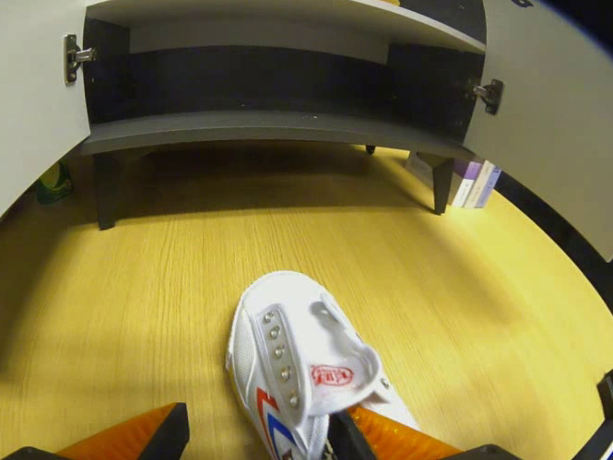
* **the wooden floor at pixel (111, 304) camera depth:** 20.8 cm
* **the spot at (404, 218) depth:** 41.1 cm
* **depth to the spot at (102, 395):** 13.8 cm
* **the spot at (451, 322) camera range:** 26.0 cm
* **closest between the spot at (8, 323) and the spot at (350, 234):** The spot at (8, 323)
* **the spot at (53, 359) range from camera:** 14.7 cm
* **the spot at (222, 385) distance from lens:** 17.1 cm
